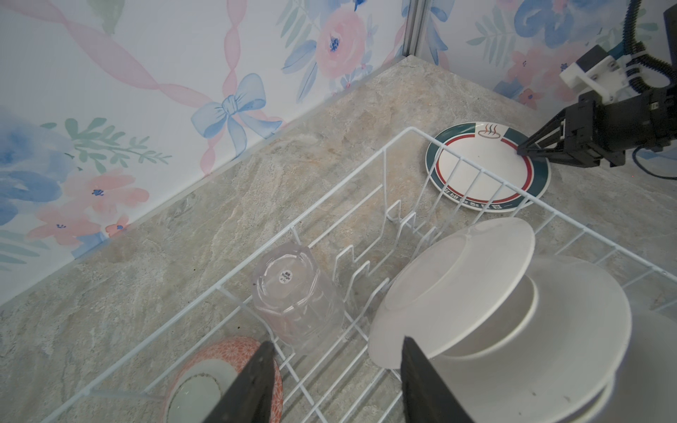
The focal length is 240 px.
how much further back is the point at 166,313 compared to the point at 391,364
5.4 inches

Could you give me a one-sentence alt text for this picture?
A white wire dish rack holding dishes sits on a stone-look counter beside a floral wall, with robot grippers in view.

Which one's further back, the point at 561,346 or the pink-red bowl at 219,377?
The pink-red bowl at 219,377

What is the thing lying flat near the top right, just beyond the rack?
A white plate with a dark green rim

Which is at less depth: the point at 530,88 or the point at 260,241?
The point at 260,241

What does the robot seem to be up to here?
It seems to be handling dishes around a drying rack, perhaps loading or unloading it.

Need the farther of the point at 598,134 and the point at 452,270 from the camera.
The point at 598,134

